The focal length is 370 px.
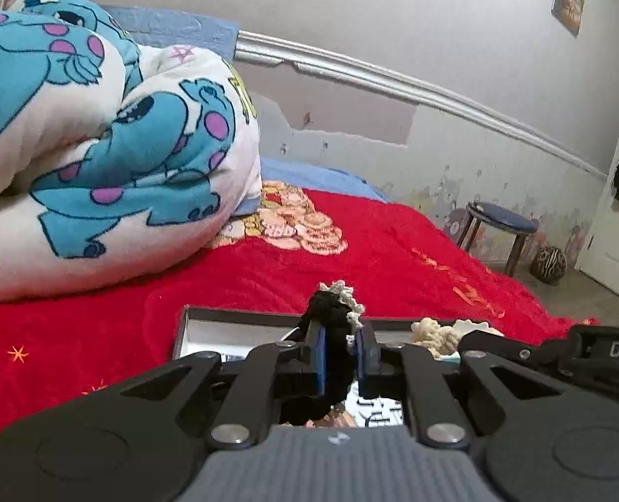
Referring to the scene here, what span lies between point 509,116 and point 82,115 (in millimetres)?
1789

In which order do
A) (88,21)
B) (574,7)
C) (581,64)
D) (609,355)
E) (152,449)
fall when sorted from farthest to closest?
(581,64) → (574,7) → (88,21) → (609,355) → (152,449)

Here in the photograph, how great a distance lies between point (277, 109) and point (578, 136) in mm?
1950

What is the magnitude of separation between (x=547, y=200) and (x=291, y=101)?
5.645 feet

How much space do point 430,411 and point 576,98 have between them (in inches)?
95.87

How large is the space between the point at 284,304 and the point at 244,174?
17.1 centimetres

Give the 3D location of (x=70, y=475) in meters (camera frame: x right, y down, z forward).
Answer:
(-0.040, 0.037, 0.043)

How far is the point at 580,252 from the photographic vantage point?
243.3 centimetres

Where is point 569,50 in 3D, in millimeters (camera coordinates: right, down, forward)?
(1459, -1143, 1475)

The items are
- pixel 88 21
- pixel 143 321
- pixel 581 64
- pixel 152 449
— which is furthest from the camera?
pixel 581 64

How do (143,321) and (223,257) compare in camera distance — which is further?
(223,257)

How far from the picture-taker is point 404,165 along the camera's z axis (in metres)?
1.43

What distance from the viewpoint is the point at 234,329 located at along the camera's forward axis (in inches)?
12.69

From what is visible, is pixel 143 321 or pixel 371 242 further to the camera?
pixel 371 242

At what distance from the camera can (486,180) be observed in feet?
5.39

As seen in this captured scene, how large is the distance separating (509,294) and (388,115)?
946 mm

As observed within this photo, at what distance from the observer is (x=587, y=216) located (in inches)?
88.60

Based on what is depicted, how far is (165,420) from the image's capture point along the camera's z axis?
0.06 m

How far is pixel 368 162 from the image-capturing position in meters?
1.36

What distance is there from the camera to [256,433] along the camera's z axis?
0.06 meters

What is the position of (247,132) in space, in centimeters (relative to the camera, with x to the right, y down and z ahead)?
(-8.3, -15.5, 46.3)

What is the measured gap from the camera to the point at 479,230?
1759 millimetres

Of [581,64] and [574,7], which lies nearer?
[574,7]
